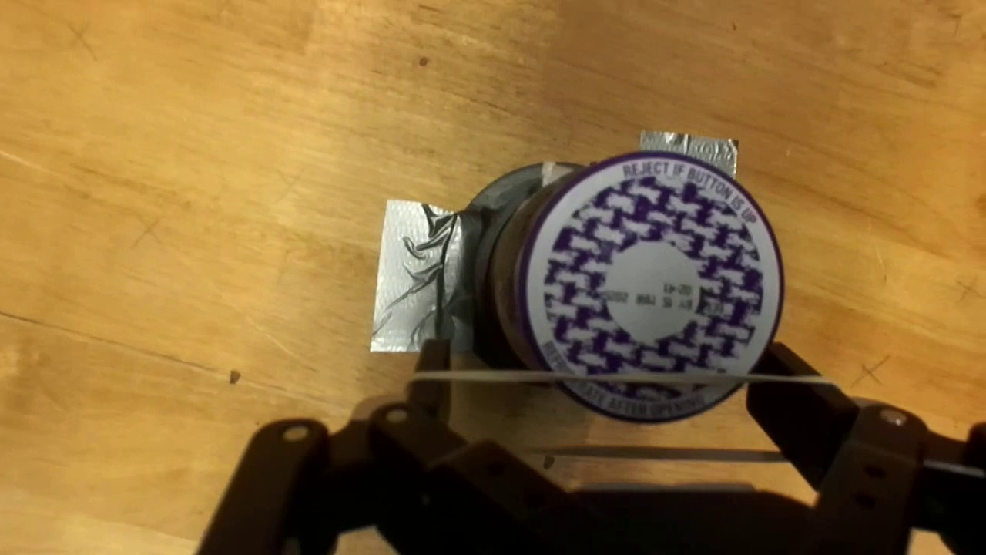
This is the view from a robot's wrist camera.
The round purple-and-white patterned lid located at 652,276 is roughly 6cm across.
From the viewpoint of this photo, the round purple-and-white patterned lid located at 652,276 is 13cm away.
